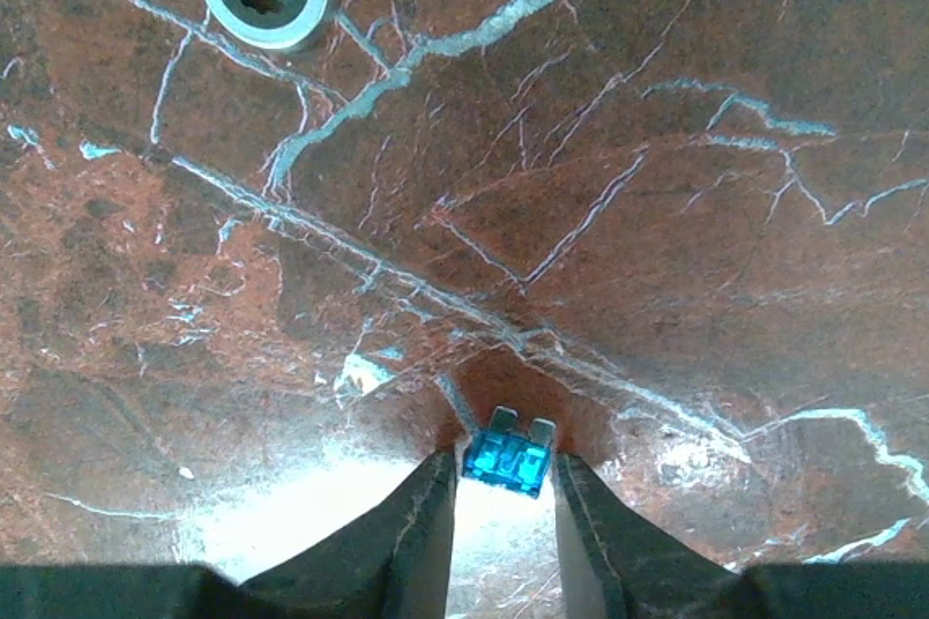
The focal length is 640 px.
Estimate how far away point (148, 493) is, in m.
0.153
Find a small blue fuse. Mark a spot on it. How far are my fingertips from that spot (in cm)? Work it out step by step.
Where the fingertips would meet: at (485, 465), depth ≈ 14.9 cm
Small blue fuse: at (505, 457), depth ≈ 14.6 cm
Ahead = object depth − fingertip depth = 14.6 − 14.9 = -0.3 cm
Right of the fingertips ≈ 0.5 cm
Down from the fingertips ≈ -0.2 cm
Distance = √(ahead² + right² + down²) = √((-0.3)² + 0.5² + (-0.2)²) = 0.6 cm
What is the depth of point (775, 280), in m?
0.132
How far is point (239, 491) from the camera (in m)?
0.153
